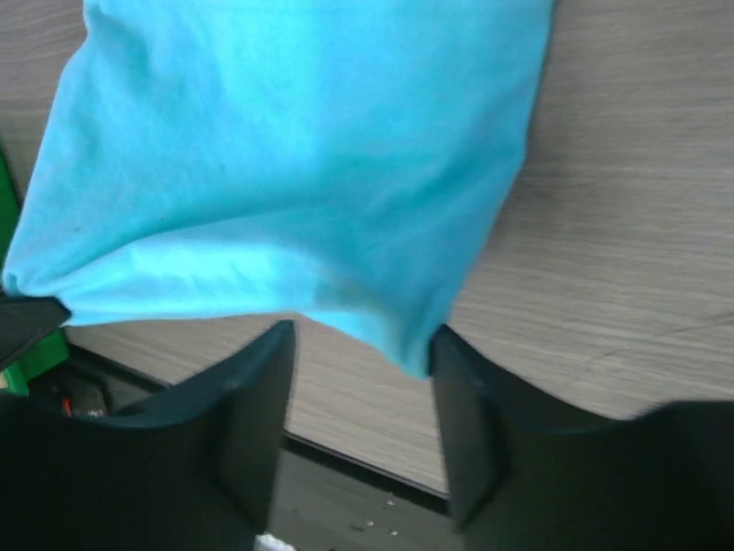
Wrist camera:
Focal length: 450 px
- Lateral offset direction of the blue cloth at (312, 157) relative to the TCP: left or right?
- Left
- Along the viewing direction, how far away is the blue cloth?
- About 20.4 cm
